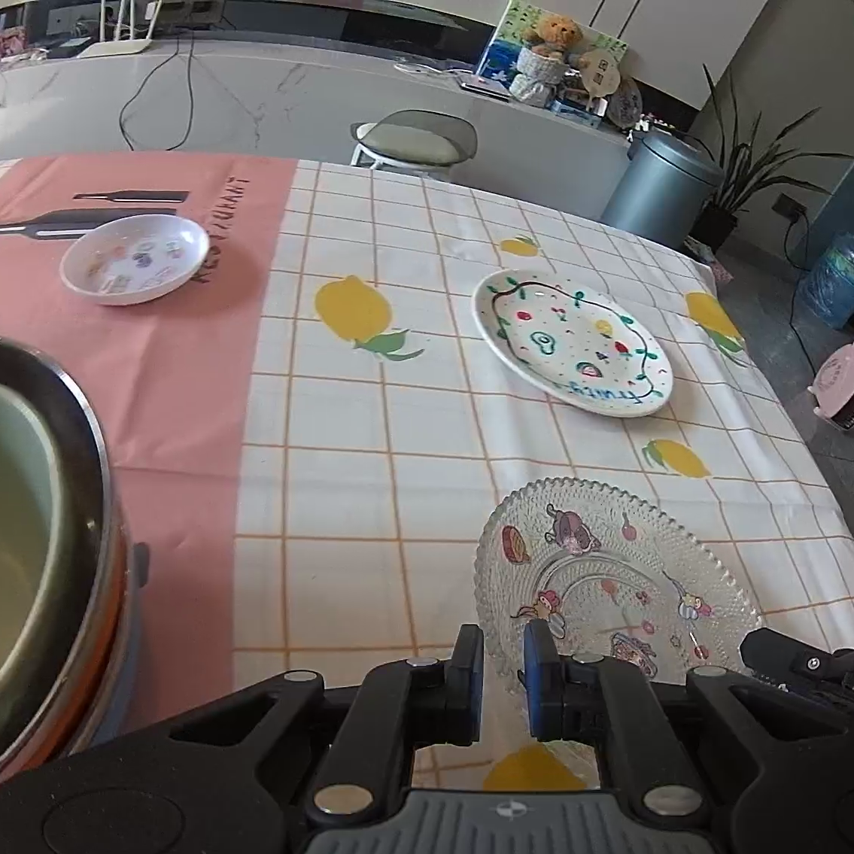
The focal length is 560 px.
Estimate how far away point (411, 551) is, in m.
0.229
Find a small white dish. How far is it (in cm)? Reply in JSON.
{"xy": [135, 260], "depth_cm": 26.3}
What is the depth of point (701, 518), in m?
0.310
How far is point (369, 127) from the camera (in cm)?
106.3
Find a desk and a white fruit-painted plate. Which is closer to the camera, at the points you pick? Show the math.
Desk: at (357, 482), depth ≈ 23.9 cm
White fruit-painted plate: at (572, 343), depth ≈ 35.5 cm
Comparison: 23.9 < 35.5
Closer: desk
